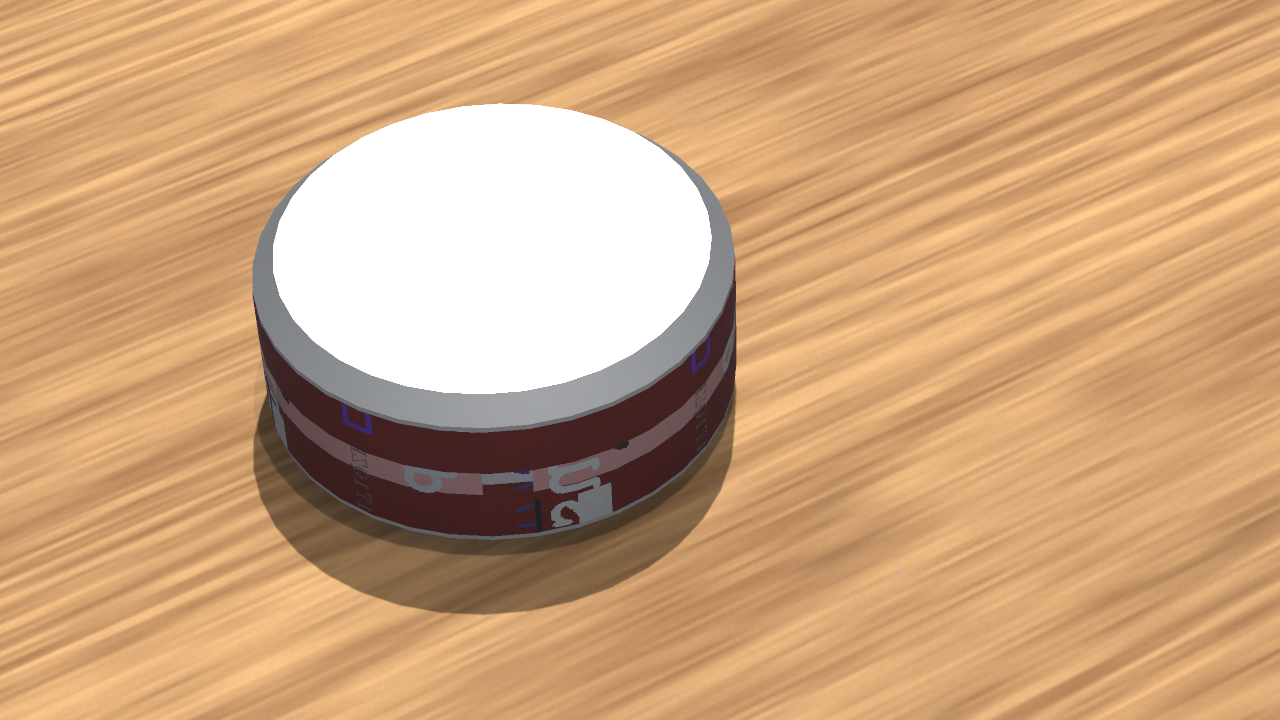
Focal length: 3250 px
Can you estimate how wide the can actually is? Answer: 0.083 m
